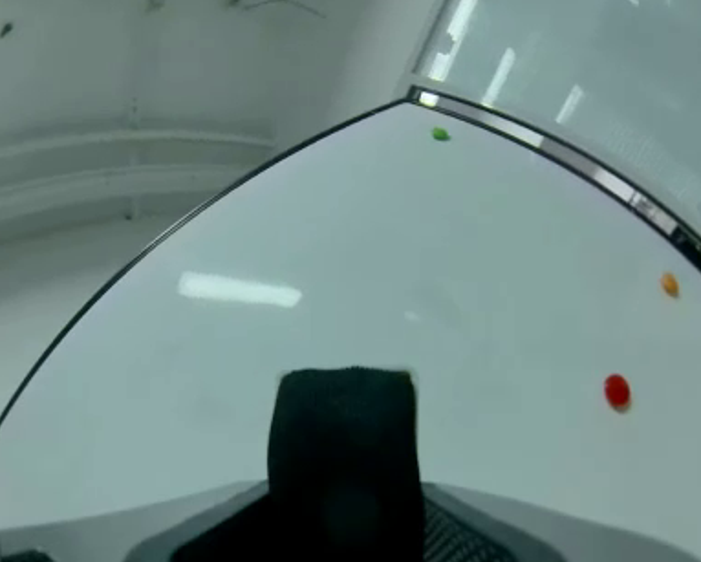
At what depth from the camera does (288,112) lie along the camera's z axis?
187.3 cm

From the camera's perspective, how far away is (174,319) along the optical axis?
28.9 cm

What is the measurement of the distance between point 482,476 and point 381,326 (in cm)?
15.1

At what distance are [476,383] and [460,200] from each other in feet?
0.758

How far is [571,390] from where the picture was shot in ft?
0.614

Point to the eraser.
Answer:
[343, 513]

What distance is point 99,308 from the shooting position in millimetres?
327

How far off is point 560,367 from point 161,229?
1999mm

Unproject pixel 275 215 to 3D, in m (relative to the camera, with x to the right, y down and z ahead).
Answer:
(-0.099, -0.089, 0.366)

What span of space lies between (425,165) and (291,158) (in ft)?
0.702

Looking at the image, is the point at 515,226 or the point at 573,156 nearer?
the point at 515,226

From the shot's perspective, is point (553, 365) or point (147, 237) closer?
point (553, 365)

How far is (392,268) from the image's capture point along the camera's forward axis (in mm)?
287

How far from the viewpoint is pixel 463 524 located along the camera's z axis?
50 mm

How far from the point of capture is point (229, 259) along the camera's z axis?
1.085ft

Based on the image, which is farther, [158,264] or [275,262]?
[158,264]

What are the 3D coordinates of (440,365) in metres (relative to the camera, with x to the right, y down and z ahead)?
(0.076, 0.069, 0.219)

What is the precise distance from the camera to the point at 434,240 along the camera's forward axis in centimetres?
30.3
